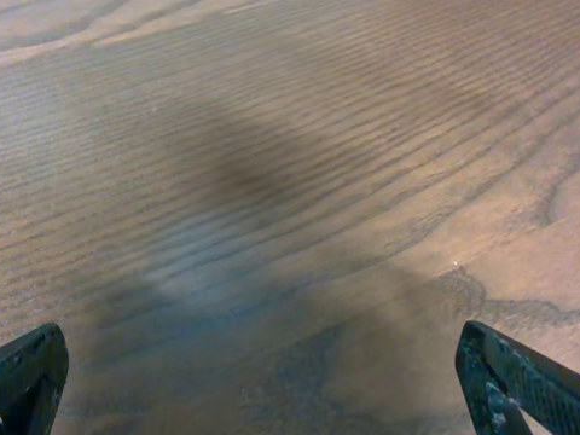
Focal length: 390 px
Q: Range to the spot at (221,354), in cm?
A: Maybe 13.5cm.
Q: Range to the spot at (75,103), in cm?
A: Maybe 18.2cm.
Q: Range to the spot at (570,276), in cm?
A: Maybe 16.3cm.
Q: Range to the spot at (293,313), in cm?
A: Maybe 14.5cm.
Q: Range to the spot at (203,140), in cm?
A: Maybe 17.8cm.
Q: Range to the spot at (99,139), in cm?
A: Maybe 17.3cm.
